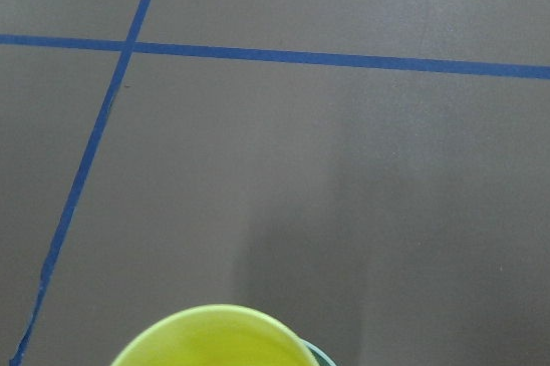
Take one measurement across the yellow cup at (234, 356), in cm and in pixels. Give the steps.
True size ≈ 7.3 cm
Endpoints: (117, 356), (313, 356)
Apparent size = 313 - 117 = 196 px
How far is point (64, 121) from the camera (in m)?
0.384
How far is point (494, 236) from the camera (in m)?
0.293
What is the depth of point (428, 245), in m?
0.298
